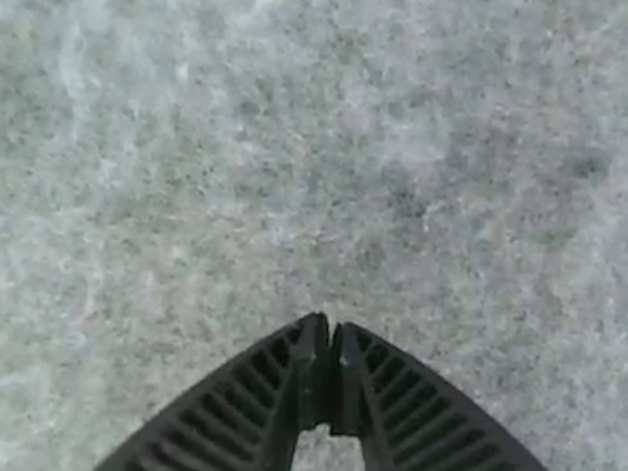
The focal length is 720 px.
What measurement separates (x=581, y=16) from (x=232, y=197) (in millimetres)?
80

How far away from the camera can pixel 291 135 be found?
0.468 ft

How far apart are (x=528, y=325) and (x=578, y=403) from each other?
2.0cm

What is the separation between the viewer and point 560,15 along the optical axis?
144 mm

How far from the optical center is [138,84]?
0.141m

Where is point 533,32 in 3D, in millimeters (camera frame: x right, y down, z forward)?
(45, -42, 144)

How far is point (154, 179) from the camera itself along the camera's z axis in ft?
0.466

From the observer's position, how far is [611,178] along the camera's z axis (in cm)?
14.7

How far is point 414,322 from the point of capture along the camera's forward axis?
0.147 m

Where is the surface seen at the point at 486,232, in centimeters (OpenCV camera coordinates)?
(3.5, -0.1, 14.6)

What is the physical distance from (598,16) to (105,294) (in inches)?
4.48

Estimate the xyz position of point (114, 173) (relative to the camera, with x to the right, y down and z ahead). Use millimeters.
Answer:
(-38, -12, 142)

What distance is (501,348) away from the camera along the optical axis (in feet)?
0.485

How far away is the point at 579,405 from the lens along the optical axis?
0.490 feet

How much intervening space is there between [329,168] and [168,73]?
3.6 centimetres

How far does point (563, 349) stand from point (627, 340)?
14 millimetres

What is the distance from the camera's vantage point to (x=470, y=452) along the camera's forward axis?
0.095 meters

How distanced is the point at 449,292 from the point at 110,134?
0.074m
